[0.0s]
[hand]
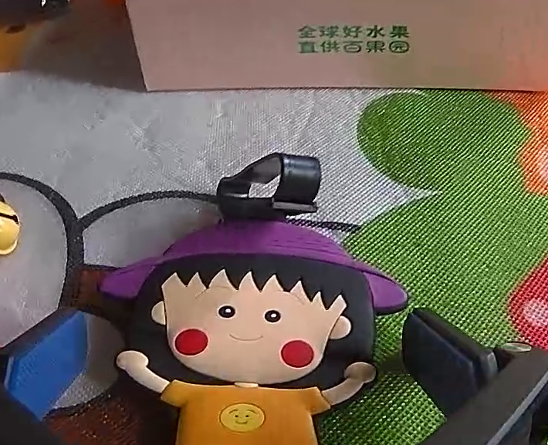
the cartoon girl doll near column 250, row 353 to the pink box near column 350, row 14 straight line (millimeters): 157
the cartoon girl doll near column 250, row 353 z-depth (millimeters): 132
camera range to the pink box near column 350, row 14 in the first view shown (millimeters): 230
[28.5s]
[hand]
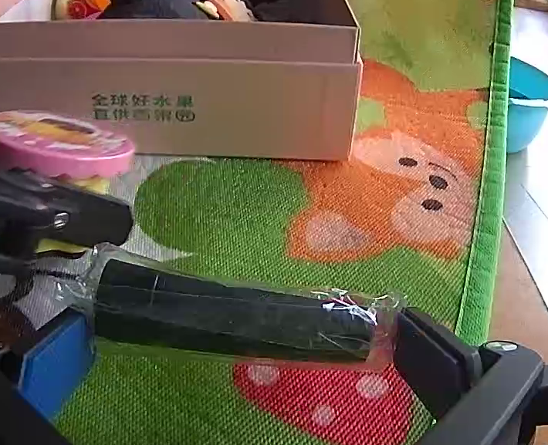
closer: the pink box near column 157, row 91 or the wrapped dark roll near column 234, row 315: wrapped dark roll
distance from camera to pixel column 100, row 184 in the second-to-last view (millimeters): 223
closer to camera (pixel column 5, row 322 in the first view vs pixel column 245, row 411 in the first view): pixel column 245, row 411 in the first view
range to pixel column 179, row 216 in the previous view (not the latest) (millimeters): 206
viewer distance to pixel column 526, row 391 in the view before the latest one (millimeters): 78
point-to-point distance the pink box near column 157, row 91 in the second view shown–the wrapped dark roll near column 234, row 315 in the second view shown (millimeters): 154
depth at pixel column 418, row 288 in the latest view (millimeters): 214
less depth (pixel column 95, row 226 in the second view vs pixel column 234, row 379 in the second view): pixel column 95, row 226 in the second view
